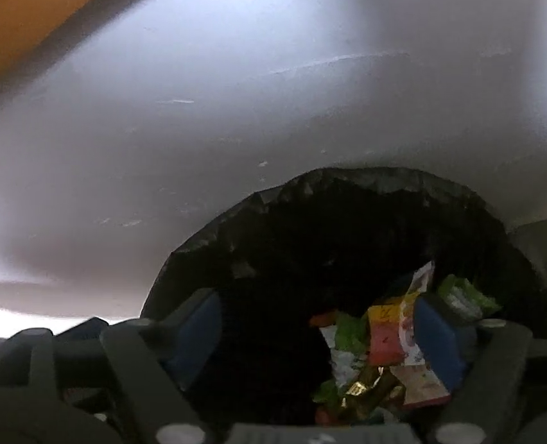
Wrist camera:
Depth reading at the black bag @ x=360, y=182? Approximately 265 mm.
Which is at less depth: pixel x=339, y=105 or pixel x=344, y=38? That would be pixel x=344, y=38.
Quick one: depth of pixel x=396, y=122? The depth is 236 mm.
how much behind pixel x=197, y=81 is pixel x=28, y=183 Roughly 60 mm.
